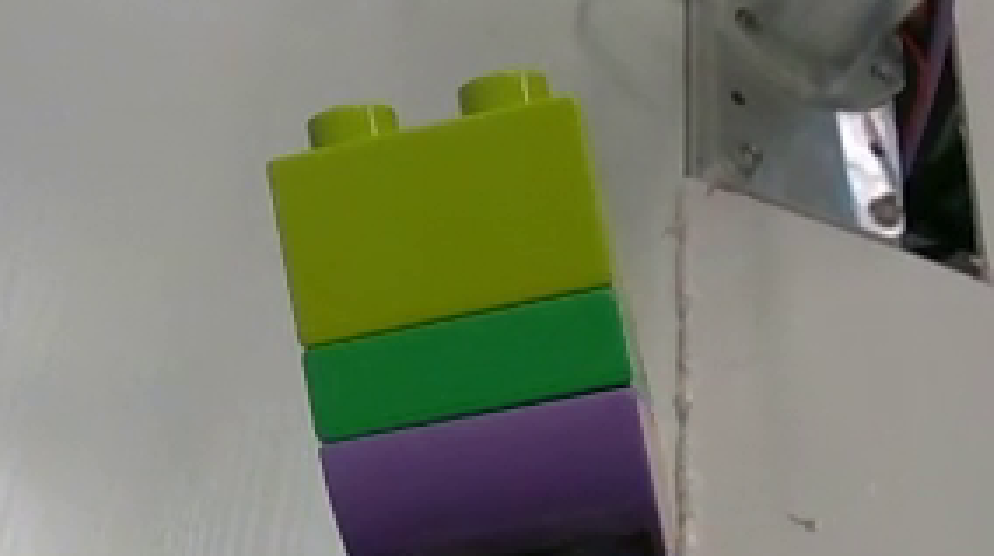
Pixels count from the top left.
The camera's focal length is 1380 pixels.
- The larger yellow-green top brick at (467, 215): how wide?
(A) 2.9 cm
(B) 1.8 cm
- B
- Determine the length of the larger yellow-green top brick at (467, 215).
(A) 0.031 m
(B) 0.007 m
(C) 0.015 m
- A
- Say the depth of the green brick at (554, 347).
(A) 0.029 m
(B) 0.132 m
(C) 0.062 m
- B
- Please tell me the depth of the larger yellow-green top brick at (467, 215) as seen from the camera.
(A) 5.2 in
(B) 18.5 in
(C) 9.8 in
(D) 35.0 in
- A
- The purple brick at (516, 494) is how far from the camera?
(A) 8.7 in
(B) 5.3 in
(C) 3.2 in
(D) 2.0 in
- B
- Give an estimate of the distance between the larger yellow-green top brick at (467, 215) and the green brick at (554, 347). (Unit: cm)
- 1.5 cm
